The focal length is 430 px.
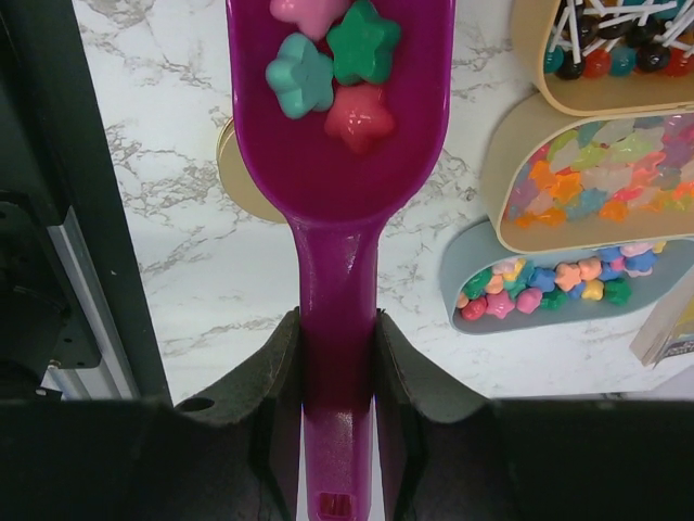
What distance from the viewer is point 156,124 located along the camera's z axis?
0.230m

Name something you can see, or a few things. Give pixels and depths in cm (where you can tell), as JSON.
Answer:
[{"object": "gold lid", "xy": [242, 180]}, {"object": "blue tray", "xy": [477, 242], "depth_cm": 30.7}, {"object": "orange-gummy tray", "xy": [496, 173], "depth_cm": 25.4}]

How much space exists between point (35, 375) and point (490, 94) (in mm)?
334

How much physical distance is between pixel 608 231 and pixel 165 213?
0.302 m

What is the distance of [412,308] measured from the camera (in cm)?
39.8

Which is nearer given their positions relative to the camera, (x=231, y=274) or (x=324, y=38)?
(x=324, y=38)

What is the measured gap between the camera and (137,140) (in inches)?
9.26

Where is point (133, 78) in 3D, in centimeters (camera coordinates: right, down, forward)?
(-10.5, -9.1, 21.0)

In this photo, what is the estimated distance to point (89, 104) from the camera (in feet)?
0.720

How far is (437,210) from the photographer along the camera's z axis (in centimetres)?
30.5

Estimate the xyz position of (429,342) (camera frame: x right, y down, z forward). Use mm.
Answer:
(90, 86, 451)

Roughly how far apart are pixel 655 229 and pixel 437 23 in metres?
0.278

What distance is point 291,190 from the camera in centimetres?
11.3

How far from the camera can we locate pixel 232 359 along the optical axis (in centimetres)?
42.8

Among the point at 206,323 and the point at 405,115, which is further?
the point at 206,323

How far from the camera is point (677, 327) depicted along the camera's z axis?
440 mm

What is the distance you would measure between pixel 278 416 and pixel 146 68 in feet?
0.654

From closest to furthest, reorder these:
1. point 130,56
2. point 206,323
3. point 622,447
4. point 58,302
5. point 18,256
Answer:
point 622,447 < point 130,56 < point 18,256 < point 58,302 < point 206,323
